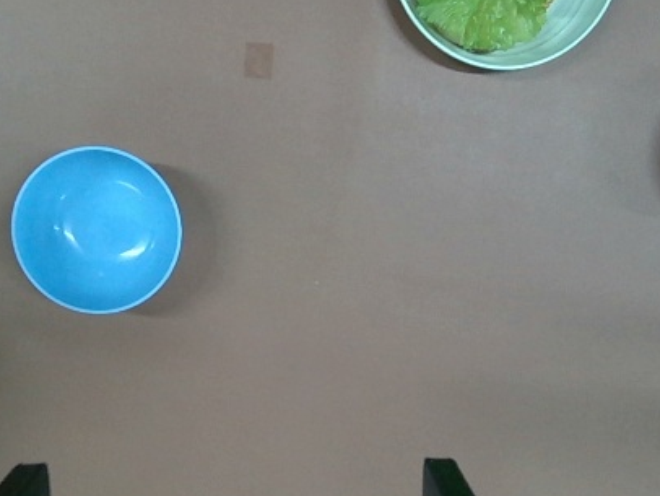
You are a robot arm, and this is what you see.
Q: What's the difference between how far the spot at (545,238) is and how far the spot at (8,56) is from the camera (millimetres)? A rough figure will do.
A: roughly 81 millimeters
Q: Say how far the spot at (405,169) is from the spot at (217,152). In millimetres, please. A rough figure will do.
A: roughly 168 millimeters
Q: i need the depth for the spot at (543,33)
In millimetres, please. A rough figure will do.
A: roughly 555 millimeters
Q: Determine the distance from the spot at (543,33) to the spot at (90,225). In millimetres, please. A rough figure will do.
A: roughly 428 millimeters
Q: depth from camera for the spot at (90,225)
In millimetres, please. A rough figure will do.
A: roughly 535 millimeters
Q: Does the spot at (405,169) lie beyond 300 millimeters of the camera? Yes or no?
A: yes
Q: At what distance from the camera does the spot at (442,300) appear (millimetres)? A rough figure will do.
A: roughly 589 millimeters
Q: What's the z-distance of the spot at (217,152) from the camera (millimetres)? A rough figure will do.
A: roughly 546 millimeters
